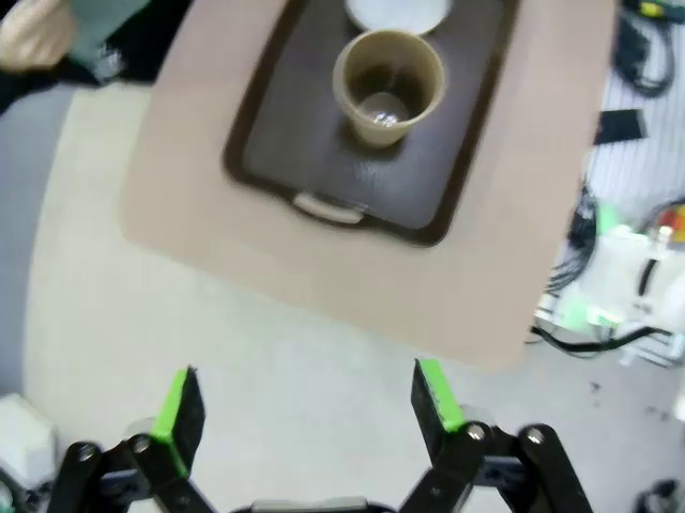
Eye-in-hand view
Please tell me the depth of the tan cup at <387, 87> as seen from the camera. 0.43m
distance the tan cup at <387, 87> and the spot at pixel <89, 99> 1.53m
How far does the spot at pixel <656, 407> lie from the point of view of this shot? 1.31m
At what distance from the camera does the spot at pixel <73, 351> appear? 1.48m
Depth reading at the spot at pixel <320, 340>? 1.40m
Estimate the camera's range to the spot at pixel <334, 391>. 1.42m
